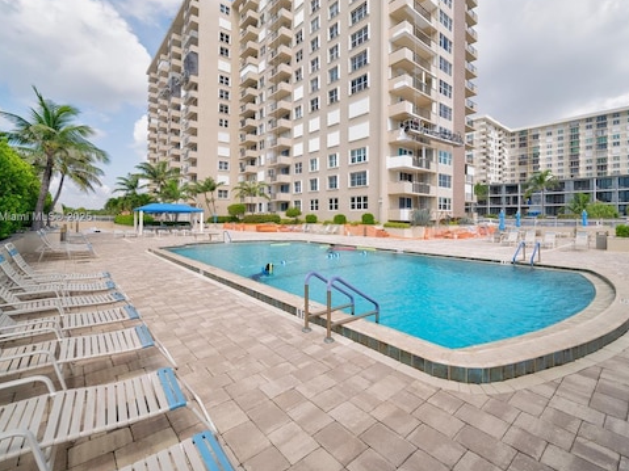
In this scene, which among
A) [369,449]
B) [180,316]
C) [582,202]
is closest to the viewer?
[369,449]

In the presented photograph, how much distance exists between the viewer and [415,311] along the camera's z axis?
304 inches

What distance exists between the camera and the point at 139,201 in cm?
4714

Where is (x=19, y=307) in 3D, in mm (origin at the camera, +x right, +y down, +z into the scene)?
(-4904, 1172, 5800)

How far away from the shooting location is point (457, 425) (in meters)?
2.63

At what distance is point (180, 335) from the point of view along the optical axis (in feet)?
16.2

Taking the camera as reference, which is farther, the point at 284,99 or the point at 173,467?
the point at 284,99

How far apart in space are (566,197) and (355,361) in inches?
3435

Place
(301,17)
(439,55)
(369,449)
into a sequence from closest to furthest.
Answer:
1. (369,449)
2. (439,55)
3. (301,17)

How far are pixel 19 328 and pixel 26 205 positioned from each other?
12.7 metres

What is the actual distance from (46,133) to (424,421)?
2377cm

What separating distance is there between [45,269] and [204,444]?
465 inches

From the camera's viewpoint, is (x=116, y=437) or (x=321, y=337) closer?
(x=116, y=437)

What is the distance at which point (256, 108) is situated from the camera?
147 ft

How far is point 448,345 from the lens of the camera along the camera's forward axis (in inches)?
233

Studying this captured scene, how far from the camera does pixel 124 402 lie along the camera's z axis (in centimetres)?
262

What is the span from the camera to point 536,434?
246 centimetres

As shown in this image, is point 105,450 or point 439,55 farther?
point 439,55

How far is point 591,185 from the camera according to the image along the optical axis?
62.6m

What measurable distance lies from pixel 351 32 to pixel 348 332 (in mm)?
34478

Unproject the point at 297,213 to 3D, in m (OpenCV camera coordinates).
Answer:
(-1.67, -2.77, 35.86)

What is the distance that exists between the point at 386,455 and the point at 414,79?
3233cm

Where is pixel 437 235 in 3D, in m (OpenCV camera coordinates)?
(10.59, -0.10, 24.98)
